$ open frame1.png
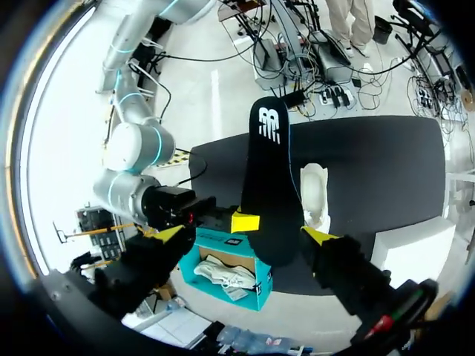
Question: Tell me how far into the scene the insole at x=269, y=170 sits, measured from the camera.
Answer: 206 mm

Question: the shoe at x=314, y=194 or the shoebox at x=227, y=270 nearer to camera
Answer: the shoe

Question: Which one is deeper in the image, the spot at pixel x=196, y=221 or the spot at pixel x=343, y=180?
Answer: the spot at pixel x=343, y=180

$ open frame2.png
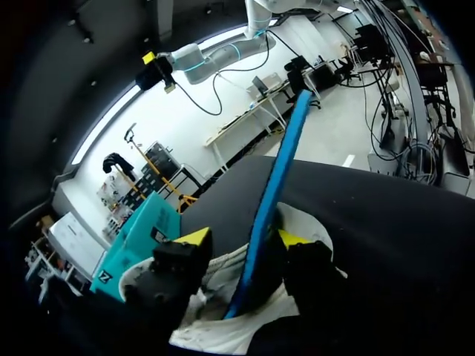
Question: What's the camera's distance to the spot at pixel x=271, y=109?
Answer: 3066 mm

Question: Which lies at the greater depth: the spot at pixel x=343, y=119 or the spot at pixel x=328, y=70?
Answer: the spot at pixel x=328, y=70

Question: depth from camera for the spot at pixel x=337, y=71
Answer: 2614 mm

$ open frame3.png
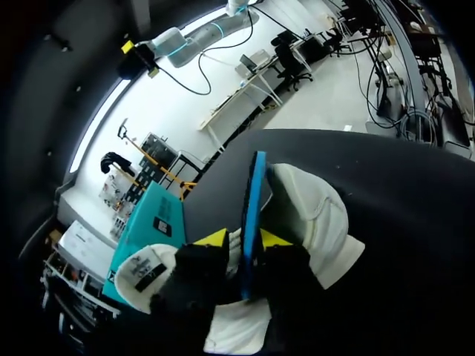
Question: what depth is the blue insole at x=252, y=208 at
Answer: 98 mm

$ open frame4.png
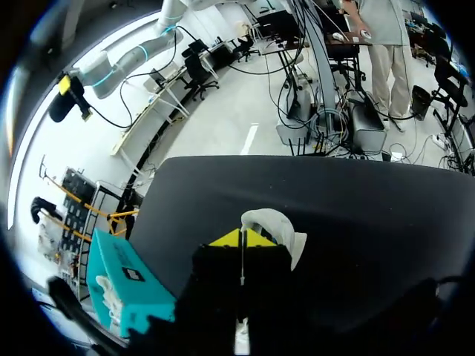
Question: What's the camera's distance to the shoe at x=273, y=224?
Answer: 170 mm

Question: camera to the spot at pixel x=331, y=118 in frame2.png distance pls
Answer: 2079 mm

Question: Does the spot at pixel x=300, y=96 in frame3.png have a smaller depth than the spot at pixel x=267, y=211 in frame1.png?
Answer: nope

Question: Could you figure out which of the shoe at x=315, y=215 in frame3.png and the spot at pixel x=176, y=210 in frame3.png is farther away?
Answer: the spot at pixel x=176, y=210 in frame3.png

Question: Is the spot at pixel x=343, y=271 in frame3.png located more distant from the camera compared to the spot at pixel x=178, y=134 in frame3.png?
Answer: nope

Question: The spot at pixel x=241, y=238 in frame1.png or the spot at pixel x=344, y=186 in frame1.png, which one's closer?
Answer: the spot at pixel x=344, y=186 in frame1.png

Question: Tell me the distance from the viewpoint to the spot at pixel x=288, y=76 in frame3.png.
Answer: 2625 mm

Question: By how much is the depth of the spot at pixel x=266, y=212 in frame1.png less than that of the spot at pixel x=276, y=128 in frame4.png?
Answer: 830 mm

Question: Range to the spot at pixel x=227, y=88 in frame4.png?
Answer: 2624 mm

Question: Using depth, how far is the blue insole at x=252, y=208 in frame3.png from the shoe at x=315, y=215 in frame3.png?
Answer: 44 mm

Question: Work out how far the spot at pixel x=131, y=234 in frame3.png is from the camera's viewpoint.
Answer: 241 mm

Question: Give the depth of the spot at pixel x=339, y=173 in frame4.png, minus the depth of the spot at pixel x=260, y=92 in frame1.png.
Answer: -1106 mm

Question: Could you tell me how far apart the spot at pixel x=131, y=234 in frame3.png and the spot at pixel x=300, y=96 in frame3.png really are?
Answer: 2925 mm

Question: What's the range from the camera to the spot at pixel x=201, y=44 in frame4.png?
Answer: 2484 mm

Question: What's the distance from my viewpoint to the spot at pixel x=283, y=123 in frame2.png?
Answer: 2943 mm

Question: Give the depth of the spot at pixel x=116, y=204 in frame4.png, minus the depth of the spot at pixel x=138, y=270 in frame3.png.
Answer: 2185 mm

